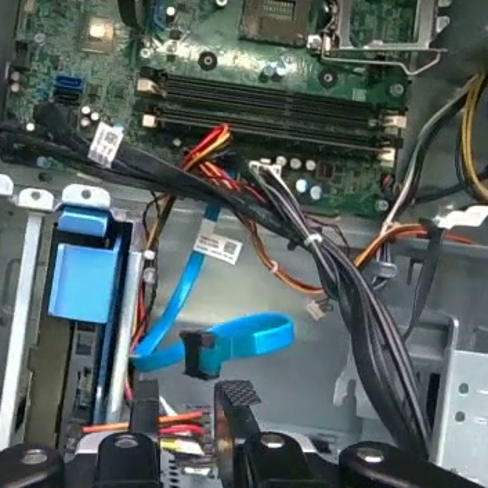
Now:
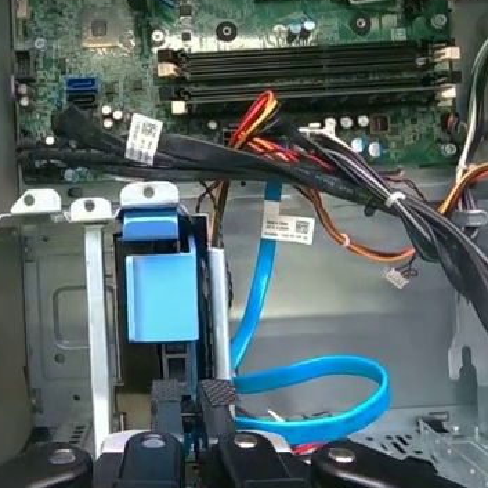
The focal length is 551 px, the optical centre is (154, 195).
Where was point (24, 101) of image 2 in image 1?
[14, 87]
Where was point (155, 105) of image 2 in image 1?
[131, 114]
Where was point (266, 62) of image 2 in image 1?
[236, 96]
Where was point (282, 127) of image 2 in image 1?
[232, 158]
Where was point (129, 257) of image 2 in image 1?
[61, 245]
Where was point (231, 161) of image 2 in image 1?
[178, 179]
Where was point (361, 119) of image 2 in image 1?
[309, 163]
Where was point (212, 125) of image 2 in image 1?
[176, 142]
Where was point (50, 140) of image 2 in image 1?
[31, 126]
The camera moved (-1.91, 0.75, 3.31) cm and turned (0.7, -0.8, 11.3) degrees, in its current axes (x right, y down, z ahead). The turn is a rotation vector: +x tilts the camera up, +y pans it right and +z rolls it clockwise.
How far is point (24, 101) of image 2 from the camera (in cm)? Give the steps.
Match in image 1: (14, 87)
Lens distortion: small
Corrected for the turn = (14, 87) rotated by (-0.7, 0.8, -11.3) degrees = (5, 123)
Parallax in y = 123 − 101 = 22 px
Pixels from centre = 123 − 195 = -72 px
Depth = (focal length × move down − pixels from centre × move ahead) / parallax = (551 × 0.75 − (-72) × 3.31) / 22 = (413.25 − (-238.32)) / 22 = 651.57 / 22 = 29.6 cm
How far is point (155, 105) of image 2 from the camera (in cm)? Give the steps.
Match in image 1: (131, 114)
Lens distortion: small
Corrected for the turn = (131, 114) rotated by (-0.7, 0.8, -11.3) degrees = (124, 126)
Parallax in x = 124 − 155 = -31 px
Pixels from centre = 124 − 154 = -30 px
Depth = (focal length × move right − pixels from centre × move ahead) / parallax = (551 × (-1.91) − (-30) × 3.31) / (-31) = (-1052.41 − (-99.3)) / (-31) = -953.11 / (-31) = 30.7 cm
